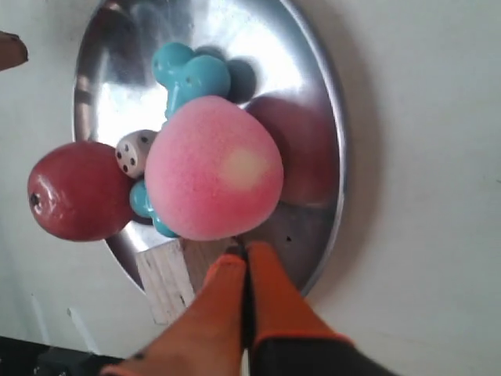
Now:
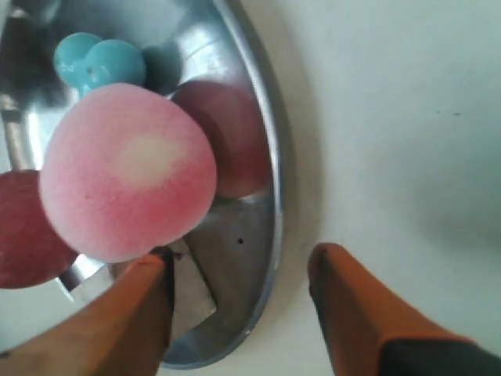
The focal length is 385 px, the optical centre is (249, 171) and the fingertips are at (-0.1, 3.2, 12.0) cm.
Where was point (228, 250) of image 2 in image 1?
[278, 244]
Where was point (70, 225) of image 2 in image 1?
[173, 208]
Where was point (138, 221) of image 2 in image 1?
[228, 214]
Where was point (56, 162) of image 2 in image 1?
[170, 158]
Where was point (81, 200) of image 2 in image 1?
[188, 192]
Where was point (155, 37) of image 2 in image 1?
[240, 54]
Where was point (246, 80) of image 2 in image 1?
[321, 105]
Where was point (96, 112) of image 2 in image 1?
[206, 124]
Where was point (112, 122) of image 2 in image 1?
[219, 135]
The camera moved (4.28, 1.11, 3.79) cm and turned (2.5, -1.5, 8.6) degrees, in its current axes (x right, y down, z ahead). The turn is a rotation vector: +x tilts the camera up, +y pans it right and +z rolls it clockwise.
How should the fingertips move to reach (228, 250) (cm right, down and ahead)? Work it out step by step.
In image 1: (278, 244)
Lens distortion: small
Corrected for the turn = (278, 244) rotated by (-2.5, 1.5, -8.6) degrees = (300, 256)
Shift in x = 300 − 228 = 72 px
Pixels from centre = 300 − 249 = 51 px
Depth = (focal length × move right − pixels from centre × move ahead) / shift = (385 × 4.28 − 51 × 3.79) / 72 = (1647.8 − 193.29) / 72 = 1454.51 / 72 = 20.2 cm
Right of the camera = (x − centre x) × depth / focal length = (228 − 249) × 20.2 / 385 = -1.1 cm
Down from the camera = (y − centre y) × depth / focal length = (250 − 171) × 20.2 / 385 = 4.1 cm
From the fingertips = (right, down, depth) − fingertips = (-1.1, 4.1, 20.2) − (-0.1, 3.2, 12.0) = (-1.0, 0.9, 8.2) cm
Between the fingers? no
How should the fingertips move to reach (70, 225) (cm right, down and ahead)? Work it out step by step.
In image 1: (173, 208)
Lens distortion: small
Corrected for the turn = (173, 208) rotated by (-2.5, 1.5, -8.6) degrees = (191, 235)
Shift in x = 191 − 70 = 121 px
Pixels from centre = 191 − 249 = -58 px
Depth = (focal length × move right − pixels from centre × move ahead) / shift = (385 × 4.28 − (-58) × 3.79) / 121 = (1647.8 − (-219.82)) / 121 = 1867.62 / 121 = 15.4 cm
Right of the camera = (x − centre x) × depth / focal length = (70 − 249) × 15.4 / 385 = -7.2 cm
Down from the camera = (y − centre y) × depth / focal length = (225 − 171) × 15.4 / 385 = 2.2 cm
From the fingertips = (right, down, depth) − fingertips = (-7.2, 2.2, 15.4) − (-0.1, 3.2, 12.0) = (-7.1, -1.0, 3.4) cm
Between the fingers? no
